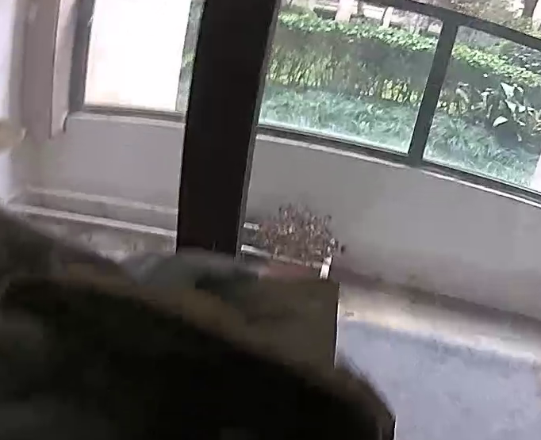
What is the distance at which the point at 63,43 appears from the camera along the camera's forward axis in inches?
69.02

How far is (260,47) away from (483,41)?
142.9 centimetres

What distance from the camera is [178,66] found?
6.065 feet

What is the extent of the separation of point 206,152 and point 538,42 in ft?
5.019

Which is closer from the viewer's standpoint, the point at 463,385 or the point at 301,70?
the point at 463,385

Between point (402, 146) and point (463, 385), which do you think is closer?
point (463, 385)

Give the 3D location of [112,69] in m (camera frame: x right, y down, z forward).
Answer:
(-0.665, -0.642, 1.887)

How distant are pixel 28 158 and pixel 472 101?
70.80 inches

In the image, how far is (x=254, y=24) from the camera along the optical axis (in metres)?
0.420

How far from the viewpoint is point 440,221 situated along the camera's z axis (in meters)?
1.693

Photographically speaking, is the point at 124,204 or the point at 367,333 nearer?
the point at 367,333

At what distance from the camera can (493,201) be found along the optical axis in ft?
5.308

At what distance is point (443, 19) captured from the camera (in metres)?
1.568

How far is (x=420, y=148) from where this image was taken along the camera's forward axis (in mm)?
1748

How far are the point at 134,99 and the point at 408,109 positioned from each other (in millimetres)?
1069

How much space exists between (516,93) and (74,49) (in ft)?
5.599

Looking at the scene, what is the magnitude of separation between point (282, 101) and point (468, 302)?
1.055m

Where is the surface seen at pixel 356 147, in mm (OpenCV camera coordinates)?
(302, -268, 1762)

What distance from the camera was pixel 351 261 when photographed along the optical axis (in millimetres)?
1811

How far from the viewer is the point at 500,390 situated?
1.095 ft

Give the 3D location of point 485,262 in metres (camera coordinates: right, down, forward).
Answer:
(0.796, 0.140, 1.692)
